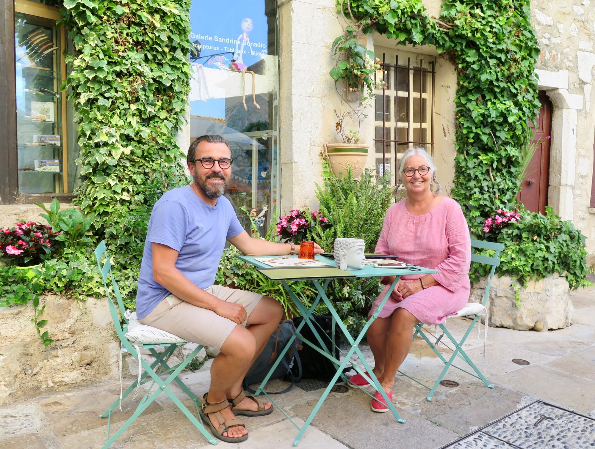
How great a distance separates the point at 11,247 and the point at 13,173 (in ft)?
2.49

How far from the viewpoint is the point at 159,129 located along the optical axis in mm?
3924

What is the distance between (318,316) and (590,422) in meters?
1.66

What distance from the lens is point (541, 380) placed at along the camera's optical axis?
3.40 meters

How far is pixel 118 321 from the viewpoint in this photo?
2.49m

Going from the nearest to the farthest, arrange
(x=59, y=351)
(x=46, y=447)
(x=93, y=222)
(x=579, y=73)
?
(x=46, y=447) → (x=59, y=351) → (x=93, y=222) → (x=579, y=73)

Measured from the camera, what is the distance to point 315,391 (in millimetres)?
3166

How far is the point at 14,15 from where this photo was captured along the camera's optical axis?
371cm

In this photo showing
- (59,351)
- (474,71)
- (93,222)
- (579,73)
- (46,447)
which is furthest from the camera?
(579,73)

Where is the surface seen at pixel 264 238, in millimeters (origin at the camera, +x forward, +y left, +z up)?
(4777, 314, -131)

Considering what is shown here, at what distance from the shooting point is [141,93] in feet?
12.4

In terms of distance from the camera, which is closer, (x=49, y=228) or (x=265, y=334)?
(x=265, y=334)

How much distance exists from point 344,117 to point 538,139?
327cm

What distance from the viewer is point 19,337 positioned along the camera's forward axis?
3043 mm

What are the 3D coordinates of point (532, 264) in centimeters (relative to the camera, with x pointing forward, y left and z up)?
(469, -217, -37)

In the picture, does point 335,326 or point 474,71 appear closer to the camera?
point 335,326

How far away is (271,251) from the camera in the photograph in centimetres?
313

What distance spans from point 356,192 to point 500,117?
209 centimetres

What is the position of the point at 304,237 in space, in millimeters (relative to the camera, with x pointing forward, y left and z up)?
(4508, -59, -116)

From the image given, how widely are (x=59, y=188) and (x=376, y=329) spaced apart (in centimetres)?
268

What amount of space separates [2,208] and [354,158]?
115 inches

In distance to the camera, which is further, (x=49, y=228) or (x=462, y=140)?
(x=462, y=140)

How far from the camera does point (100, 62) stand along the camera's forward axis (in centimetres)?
361
